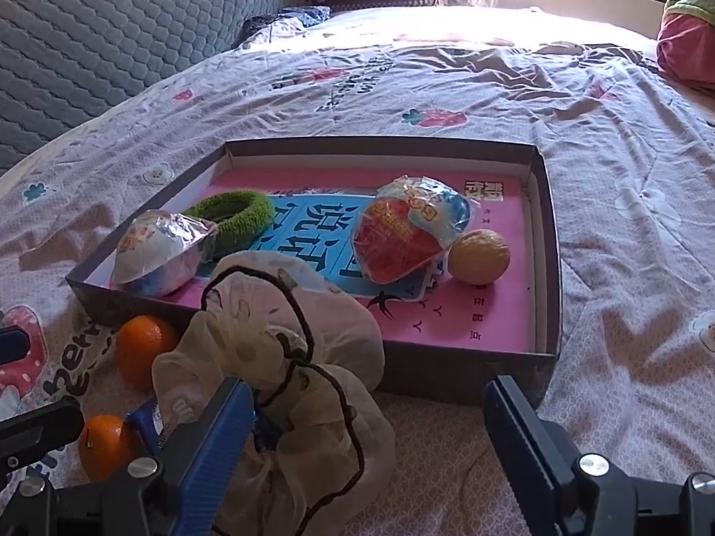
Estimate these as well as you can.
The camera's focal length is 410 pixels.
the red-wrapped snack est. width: 46 millimetres
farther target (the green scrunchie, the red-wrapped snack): The green scrunchie
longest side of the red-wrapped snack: 67 millimetres
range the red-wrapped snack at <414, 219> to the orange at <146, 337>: 153 millimetres
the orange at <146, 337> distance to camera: 187 millimetres
